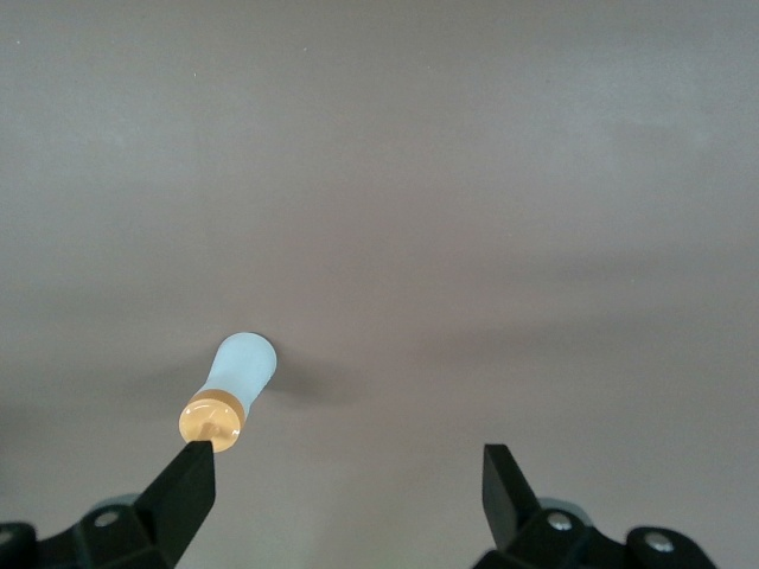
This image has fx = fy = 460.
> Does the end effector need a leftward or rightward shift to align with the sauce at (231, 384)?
Left
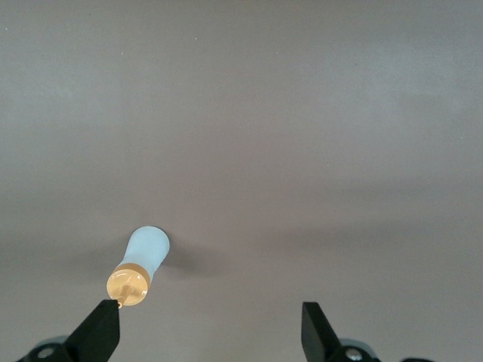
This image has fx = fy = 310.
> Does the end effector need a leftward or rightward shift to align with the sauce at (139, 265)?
Left
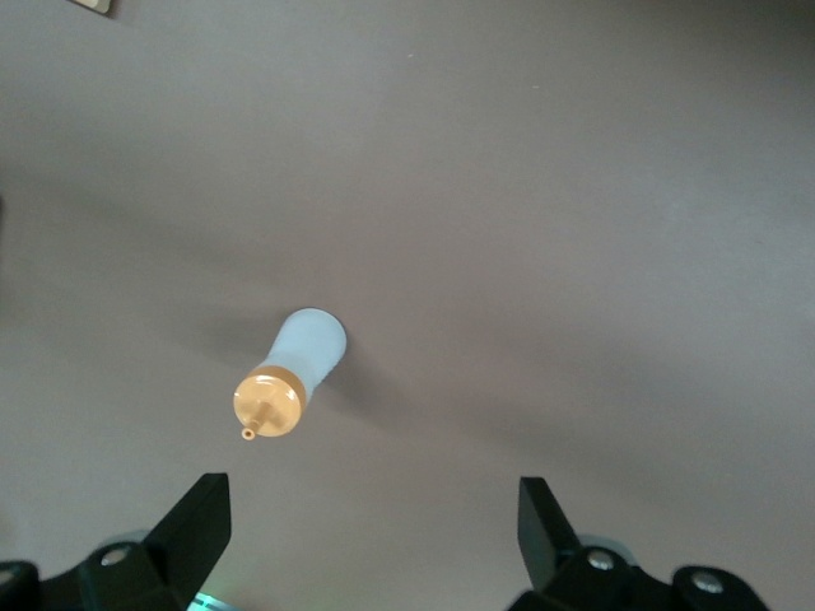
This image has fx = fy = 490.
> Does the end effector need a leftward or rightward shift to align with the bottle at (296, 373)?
Left
